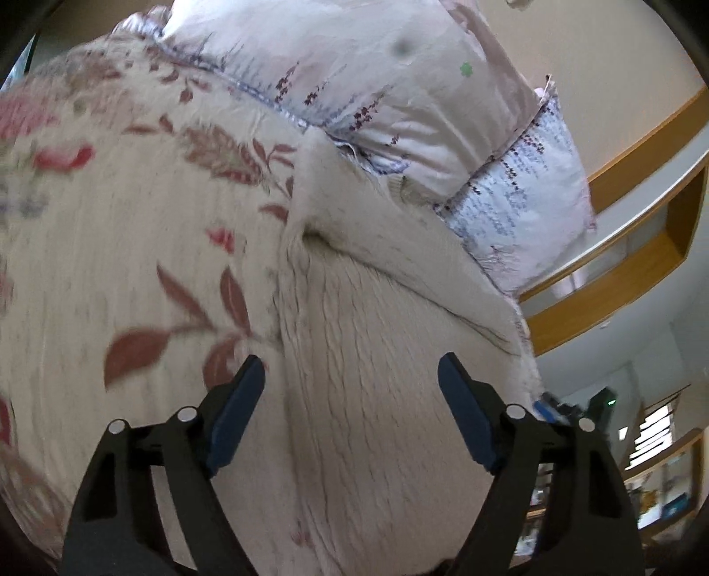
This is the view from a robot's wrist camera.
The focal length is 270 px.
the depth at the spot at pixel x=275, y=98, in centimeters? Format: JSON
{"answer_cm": 26.1}

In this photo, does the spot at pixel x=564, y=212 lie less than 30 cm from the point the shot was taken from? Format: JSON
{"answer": false}

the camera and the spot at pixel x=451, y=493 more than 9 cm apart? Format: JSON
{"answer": true}

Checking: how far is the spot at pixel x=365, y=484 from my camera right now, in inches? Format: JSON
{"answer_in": 4.7}

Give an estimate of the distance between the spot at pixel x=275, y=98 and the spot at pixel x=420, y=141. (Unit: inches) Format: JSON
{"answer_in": 7.8}

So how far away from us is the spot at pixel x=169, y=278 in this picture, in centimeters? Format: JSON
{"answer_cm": 10.9}

